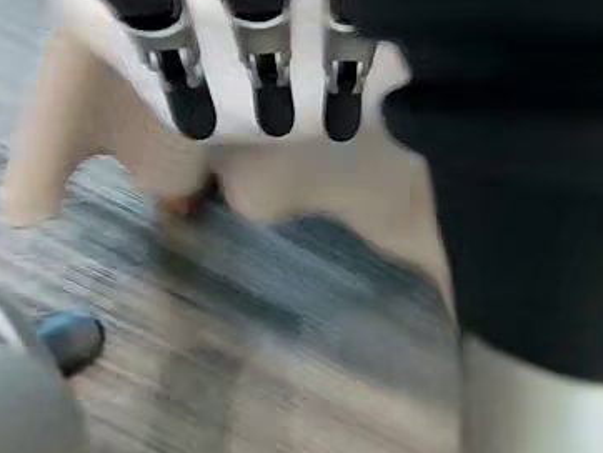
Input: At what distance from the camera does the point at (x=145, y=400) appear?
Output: 56.6 centimeters
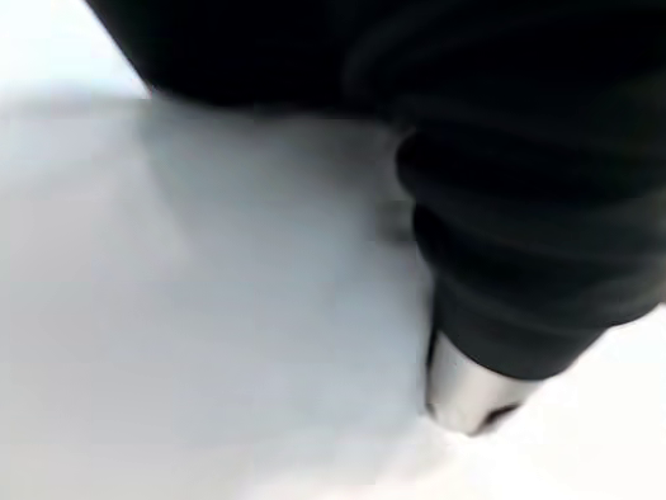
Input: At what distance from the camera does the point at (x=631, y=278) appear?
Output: 8.4 centimeters
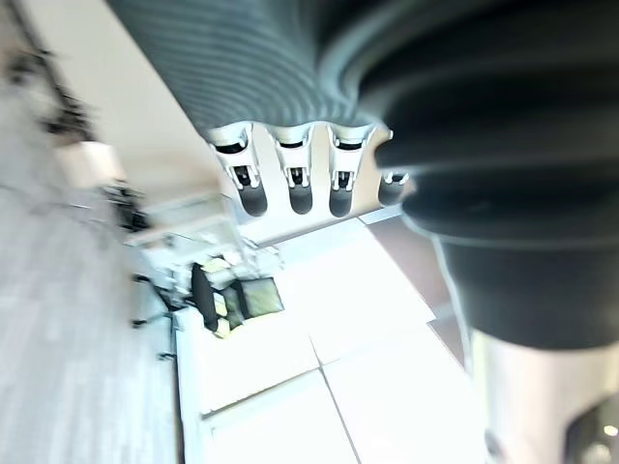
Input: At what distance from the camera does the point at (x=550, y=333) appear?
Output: 6.9 centimeters
